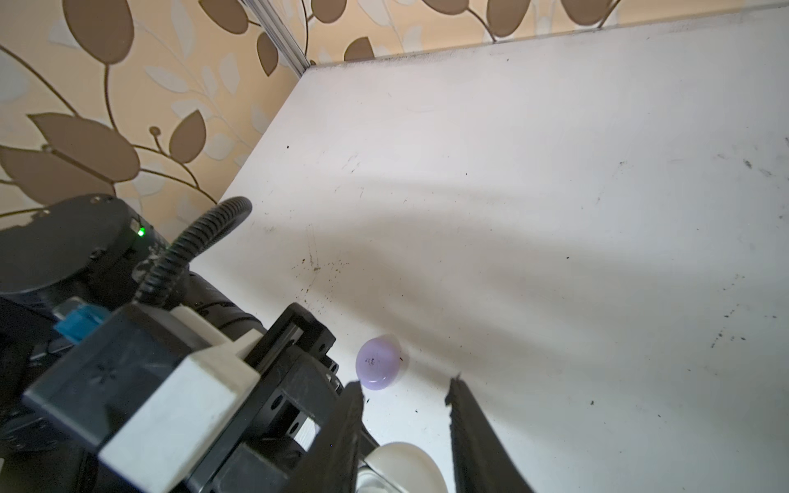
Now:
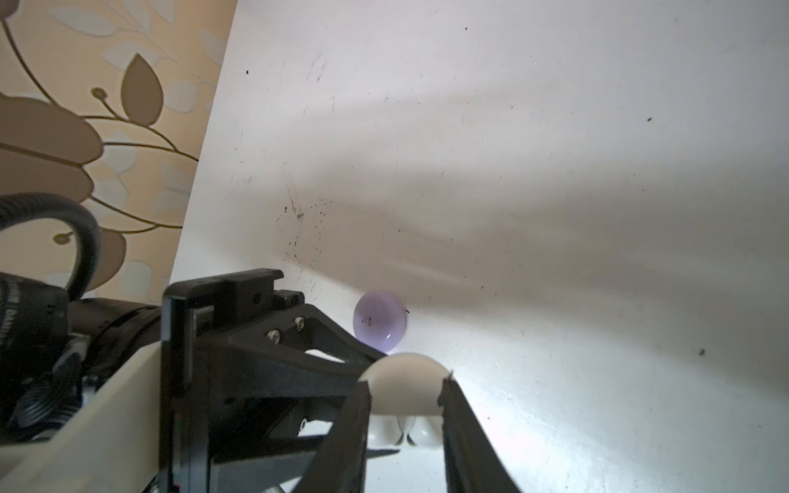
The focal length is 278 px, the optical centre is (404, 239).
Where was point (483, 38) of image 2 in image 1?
[476, 183]
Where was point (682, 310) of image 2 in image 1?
[582, 375]
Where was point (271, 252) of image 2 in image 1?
[282, 293]
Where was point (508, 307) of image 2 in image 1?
[478, 363]
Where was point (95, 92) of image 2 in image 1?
[152, 129]
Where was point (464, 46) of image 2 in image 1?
[464, 184]
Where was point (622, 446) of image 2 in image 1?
[546, 468]
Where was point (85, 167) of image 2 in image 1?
[116, 184]
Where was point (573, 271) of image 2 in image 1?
[522, 343]
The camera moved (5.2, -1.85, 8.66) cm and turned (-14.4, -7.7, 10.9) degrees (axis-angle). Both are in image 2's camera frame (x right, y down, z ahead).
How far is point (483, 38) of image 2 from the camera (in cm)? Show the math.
Same point in image 1: (476, 183)
Lens distortion: small, but non-square pixels can throw off triangulation
Estimated depth ≈ 23.5 cm
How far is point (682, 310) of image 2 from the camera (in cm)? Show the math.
Same point in image 1: (582, 375)
Lens distortion: small, but non-square pixels can throw off triangulation
Estimated depth ≈ 14.6 cm
